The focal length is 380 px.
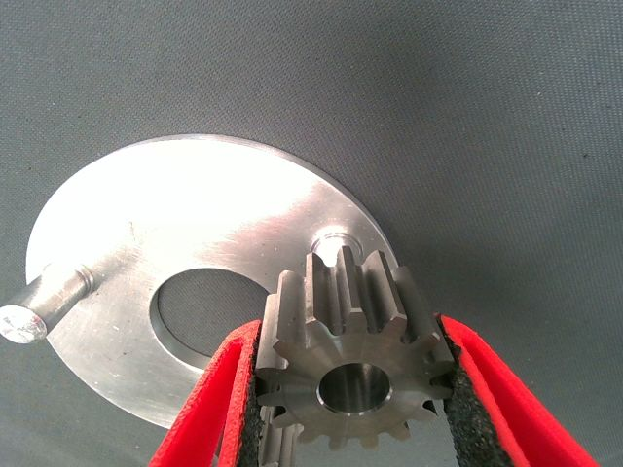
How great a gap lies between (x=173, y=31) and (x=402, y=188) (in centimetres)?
7.8

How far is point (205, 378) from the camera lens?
0.074 meters

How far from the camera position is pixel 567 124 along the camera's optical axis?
10.7 cm

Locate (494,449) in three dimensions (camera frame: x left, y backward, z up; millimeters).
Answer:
(-30, -62, -35)

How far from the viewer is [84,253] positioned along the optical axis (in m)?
0.124

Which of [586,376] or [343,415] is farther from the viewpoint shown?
[586,376]

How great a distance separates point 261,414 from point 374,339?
0.116 feet

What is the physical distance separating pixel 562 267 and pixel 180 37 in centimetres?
14.1

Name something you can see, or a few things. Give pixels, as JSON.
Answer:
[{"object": "planetary gear", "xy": [351, 365]}]

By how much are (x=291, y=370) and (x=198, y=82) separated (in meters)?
0.082

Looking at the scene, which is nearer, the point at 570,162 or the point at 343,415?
the point at 343,415

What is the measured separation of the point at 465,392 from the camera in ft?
0.239

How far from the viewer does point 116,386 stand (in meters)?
0.156

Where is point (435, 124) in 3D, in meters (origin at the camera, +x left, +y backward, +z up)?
(-0.035, -0.108, 0.034)

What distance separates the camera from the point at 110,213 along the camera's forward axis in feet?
0.386

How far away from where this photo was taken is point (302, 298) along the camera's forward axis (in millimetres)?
84

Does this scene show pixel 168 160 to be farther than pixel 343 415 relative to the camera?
Yes

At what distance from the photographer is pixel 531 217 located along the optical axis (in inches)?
4.75
